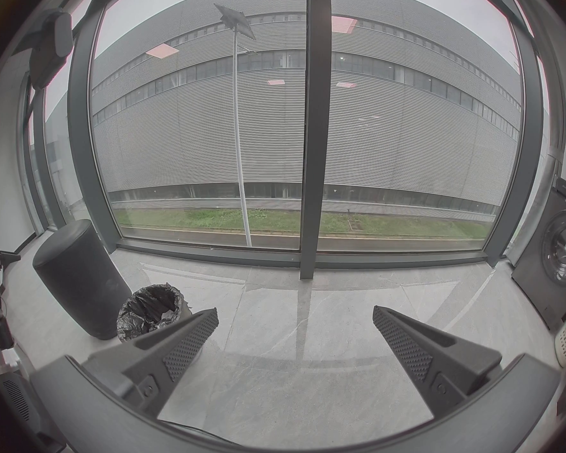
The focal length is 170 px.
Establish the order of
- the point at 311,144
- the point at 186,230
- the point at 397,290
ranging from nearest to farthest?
the point at 311,144 → the point at 397,290 → the point at 186,230

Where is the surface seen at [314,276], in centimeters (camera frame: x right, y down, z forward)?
(15.5, 25.2, 81.1)

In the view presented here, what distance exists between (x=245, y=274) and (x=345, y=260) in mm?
526

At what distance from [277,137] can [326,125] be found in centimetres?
25.0

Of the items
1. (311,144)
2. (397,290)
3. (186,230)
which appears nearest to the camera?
(311,144)

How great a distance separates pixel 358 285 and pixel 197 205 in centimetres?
91.8

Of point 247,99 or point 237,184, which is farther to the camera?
point 237,184

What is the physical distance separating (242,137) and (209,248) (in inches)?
25.63

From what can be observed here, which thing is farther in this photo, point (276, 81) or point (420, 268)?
point (420, 268)

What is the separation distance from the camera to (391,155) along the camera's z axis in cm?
60.4

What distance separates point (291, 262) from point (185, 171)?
2.329ft

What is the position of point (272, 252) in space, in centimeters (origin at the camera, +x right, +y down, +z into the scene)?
(-5.7, 14.2, 91.8)

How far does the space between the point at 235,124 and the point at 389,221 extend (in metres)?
0.861

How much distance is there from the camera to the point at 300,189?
2.422 ft

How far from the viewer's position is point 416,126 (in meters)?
0.516

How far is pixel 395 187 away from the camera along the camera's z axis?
0.672 metres

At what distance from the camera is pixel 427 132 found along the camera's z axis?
20.28 inches

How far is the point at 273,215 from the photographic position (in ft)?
2.691

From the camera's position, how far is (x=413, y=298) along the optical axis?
0.624 metres

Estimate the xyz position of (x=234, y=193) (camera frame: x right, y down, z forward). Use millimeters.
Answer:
(-234, -159, 779)

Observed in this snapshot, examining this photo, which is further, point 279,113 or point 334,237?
point 334,237

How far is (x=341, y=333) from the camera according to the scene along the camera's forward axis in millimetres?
543

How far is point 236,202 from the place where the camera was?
80.1 cm
